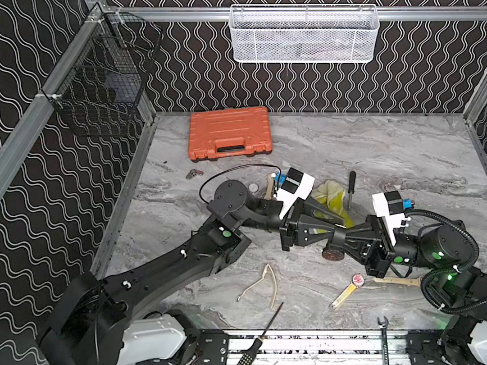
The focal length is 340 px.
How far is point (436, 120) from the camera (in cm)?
122.7
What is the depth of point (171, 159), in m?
1.106
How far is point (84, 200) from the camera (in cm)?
88.9
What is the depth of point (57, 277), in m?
0.790
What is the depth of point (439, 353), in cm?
75.5
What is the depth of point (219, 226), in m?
0.621
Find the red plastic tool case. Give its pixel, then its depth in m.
(245, 132), 1.127 m
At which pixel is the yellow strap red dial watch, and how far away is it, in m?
(357, 280), 0.857 m
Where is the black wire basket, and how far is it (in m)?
(98, 88), 0.960 m
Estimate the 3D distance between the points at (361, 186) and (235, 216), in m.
0.571
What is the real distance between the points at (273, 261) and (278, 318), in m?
0.140
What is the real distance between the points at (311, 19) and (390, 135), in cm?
48.8
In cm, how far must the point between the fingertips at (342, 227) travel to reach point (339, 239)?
2.6
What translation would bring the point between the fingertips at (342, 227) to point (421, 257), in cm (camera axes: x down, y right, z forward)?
5.4, 14.2, 0.3
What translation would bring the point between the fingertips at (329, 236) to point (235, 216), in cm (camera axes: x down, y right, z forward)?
-4.4, -16.2, -3.8
